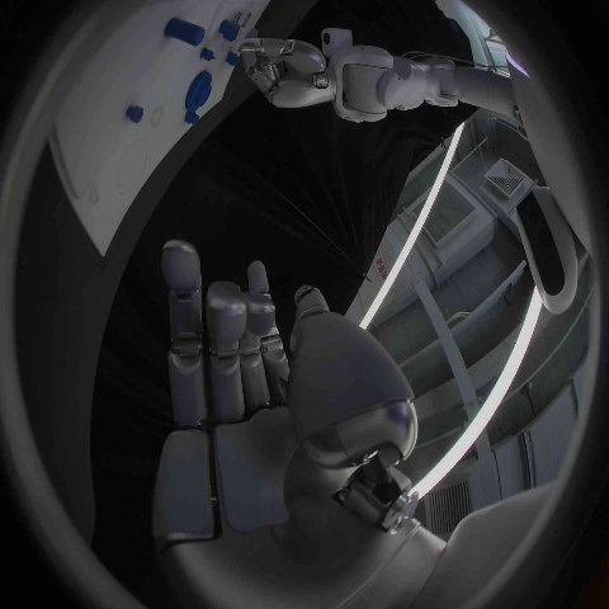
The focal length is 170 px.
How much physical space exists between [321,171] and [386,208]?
67.0 centimetres

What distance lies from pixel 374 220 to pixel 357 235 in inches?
7.76

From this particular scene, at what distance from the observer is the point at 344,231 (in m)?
1.053

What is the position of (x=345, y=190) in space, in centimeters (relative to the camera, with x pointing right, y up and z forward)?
(26.6, 52.7, 89.6)

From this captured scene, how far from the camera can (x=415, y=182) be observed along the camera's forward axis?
224.6 cm

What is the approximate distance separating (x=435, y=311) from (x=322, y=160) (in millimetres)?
1700

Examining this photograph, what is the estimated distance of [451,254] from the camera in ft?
5.338

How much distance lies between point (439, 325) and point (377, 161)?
1.461 meters

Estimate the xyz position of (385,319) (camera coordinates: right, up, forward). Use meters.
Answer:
(1.283, -0.184, 2.394)

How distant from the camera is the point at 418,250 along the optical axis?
198.0cm

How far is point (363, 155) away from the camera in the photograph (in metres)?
0.835

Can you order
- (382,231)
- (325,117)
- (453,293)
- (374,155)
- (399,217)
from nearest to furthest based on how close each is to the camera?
1. (325,117)
2. (374,155)
3. (382,231)
4. (453,293)
5. (399,217)

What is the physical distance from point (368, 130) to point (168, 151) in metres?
1.036

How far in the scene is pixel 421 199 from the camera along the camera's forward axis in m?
2.094

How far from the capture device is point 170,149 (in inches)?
8.00

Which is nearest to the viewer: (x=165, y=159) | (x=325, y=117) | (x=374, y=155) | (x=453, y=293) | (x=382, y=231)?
(x=165, y=159)

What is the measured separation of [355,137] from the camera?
0.753 m

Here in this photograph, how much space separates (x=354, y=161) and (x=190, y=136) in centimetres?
87.7

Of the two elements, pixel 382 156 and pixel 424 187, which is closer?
pixel 382 156

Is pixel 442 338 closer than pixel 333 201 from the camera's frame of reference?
No

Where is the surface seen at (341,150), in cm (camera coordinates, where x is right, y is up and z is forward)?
(22.4, 65.8, 76.1)

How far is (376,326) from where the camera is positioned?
2.436m

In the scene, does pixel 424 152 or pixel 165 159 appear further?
pixel 424 152
